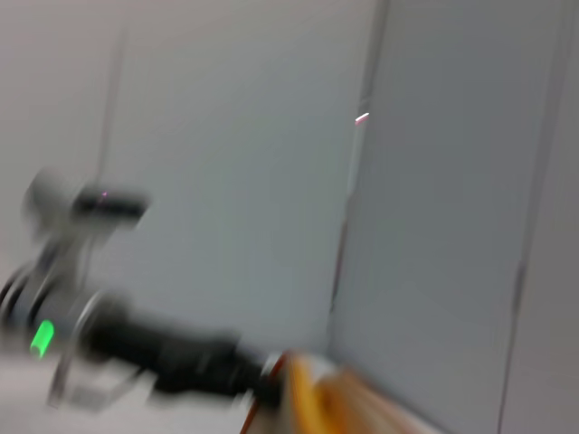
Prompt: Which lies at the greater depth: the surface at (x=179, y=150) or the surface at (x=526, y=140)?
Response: surface at (x=179, y=150)

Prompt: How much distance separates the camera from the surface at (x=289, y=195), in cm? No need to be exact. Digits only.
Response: 100

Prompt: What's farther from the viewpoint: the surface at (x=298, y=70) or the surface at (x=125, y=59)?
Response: surface at (x=298, y=70)

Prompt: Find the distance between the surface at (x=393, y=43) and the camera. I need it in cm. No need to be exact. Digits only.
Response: 101

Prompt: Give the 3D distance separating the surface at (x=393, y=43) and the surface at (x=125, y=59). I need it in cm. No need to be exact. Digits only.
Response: 48

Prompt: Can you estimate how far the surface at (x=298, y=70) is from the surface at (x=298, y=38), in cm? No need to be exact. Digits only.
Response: 5

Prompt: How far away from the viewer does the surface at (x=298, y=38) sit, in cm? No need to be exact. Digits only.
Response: 97

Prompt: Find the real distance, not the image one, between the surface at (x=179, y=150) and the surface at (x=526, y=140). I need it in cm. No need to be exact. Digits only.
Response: 53

